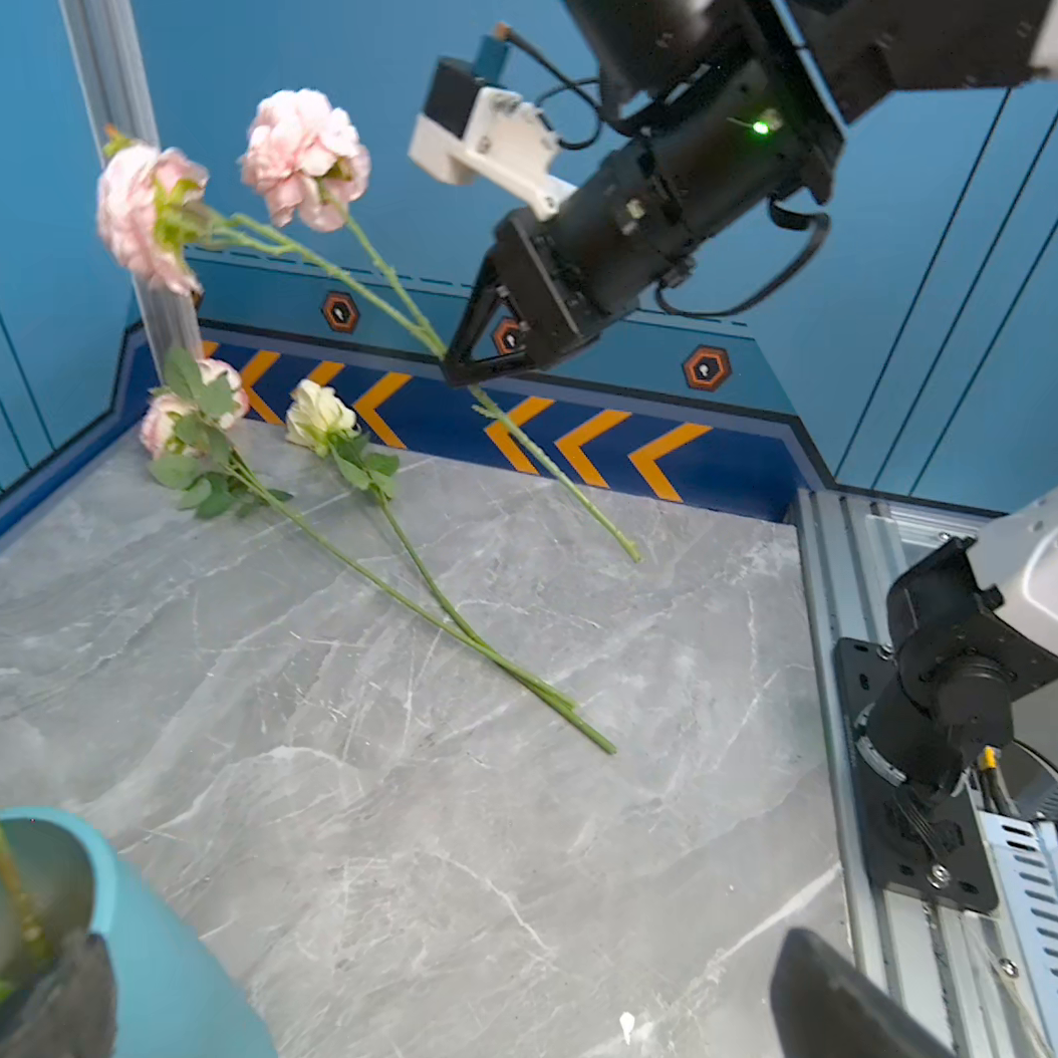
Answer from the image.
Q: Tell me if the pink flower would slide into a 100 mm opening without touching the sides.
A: Yes
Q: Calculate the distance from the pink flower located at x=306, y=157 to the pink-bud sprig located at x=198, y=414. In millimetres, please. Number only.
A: 344
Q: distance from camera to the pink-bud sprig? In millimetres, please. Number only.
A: 693
